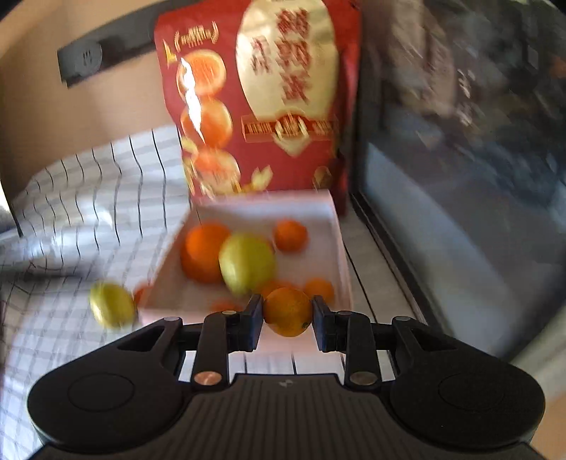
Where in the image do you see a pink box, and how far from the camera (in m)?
(340, 248), 0.280 m

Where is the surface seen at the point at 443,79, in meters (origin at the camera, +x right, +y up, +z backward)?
(0.173, 0.173, -0.212)

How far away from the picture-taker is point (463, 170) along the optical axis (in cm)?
23.7

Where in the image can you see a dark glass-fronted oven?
(460, 159)

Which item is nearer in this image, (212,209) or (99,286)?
(99,286)

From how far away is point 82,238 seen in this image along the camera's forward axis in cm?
39.4

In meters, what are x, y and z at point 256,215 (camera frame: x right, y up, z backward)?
(-0.041, 0.032, -0.369)

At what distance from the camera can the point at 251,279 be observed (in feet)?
0.850

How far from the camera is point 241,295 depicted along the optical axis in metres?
0.267

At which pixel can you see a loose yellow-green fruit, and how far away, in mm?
(111, 304), 248 mm

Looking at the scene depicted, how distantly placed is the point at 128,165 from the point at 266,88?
315mm

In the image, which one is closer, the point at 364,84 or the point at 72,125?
the point at 364,84

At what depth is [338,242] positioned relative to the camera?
0.297m

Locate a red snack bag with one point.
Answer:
[262,99]

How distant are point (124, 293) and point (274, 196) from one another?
0.233 metres

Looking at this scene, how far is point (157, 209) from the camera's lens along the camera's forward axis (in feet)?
1.410

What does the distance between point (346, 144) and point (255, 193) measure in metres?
0.144

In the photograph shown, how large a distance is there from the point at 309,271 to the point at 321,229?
7.6 cm

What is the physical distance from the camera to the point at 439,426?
0.116 feet

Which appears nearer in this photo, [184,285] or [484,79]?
[484,79]

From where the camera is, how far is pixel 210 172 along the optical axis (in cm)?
36.3
